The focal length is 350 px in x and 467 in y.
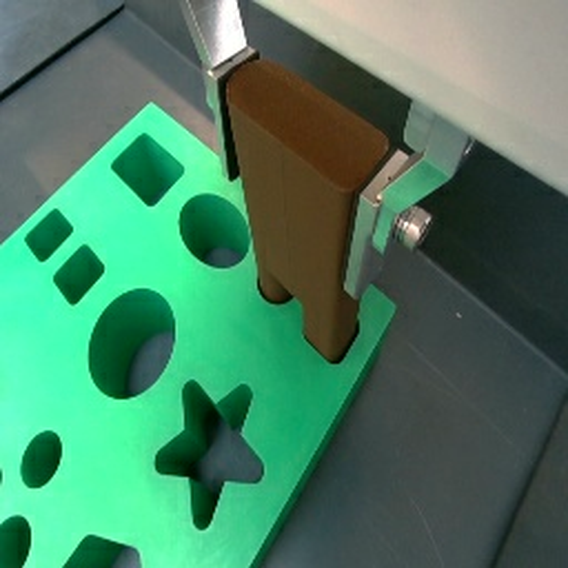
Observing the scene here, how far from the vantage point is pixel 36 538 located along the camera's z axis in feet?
0.549

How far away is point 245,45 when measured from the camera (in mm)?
136

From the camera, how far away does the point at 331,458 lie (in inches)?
8.55

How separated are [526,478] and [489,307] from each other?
0.084 meters

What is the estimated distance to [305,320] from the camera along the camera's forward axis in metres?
0.182

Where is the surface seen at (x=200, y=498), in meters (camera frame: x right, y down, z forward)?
(-0.041, 0.086, 0.183)

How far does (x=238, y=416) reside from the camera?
21.3 centimetres

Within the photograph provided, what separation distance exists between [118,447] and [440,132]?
0.182 meters

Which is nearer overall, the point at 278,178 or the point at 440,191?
the point at 278,178

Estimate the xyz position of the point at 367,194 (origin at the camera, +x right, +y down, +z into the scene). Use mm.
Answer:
(27, -20, 104)

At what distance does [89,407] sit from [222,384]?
0.075 m

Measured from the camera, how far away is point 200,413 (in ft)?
0.703

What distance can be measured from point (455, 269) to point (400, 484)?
12.1 cm

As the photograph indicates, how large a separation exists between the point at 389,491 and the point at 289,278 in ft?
0.400

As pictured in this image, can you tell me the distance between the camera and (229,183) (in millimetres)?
245

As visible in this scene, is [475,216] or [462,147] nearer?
[462,147]

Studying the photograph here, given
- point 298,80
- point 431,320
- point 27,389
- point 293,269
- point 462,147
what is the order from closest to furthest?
point 462,147
point 298,80
point 293,269
point 27,389
point 431,320

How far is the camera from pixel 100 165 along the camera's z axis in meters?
0.260

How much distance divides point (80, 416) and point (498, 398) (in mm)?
254

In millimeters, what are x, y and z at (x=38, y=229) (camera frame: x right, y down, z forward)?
(-171, -29, 245)

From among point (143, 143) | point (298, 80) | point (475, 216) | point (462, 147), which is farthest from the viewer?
point (143, 143)

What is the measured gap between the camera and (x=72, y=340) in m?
0.206

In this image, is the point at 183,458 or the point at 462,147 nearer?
the point at 462,147
